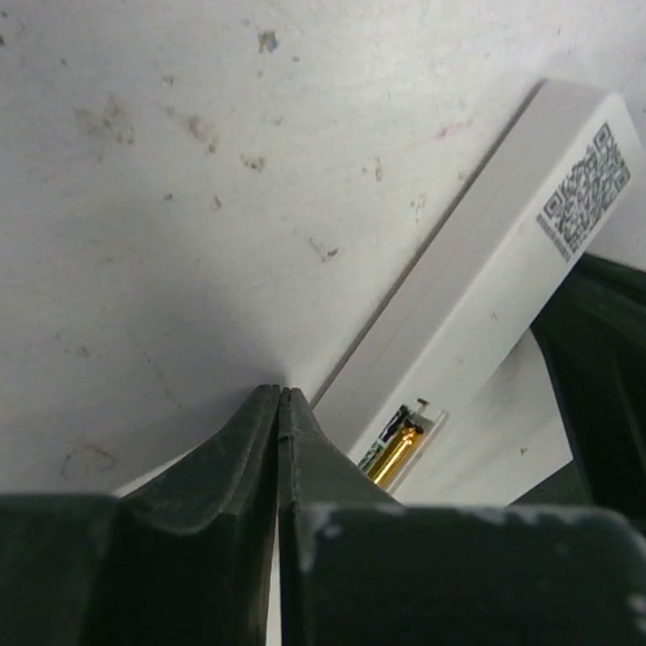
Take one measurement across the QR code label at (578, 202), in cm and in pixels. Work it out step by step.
Physical size ≈ 2.9 cm
Edge pixels: (551, 241), (618, 148)
Size in pixels = √((618 − 551)² + (241 − 148)²) = 115 px
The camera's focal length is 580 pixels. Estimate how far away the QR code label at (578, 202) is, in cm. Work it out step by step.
Distance from the camera = focal length × physical size ÷ size in pixels = 580 × 2.9 ÷ 115 = 14.6 cm
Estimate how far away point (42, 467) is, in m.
0.125
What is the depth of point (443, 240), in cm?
15.2
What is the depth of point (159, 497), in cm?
7.8
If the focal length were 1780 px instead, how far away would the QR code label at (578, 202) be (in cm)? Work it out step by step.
Distance from the camera = focal length × physical size ÷ size in pixels = 1780 × 2.9 ÷ 115 = 44.9 cm
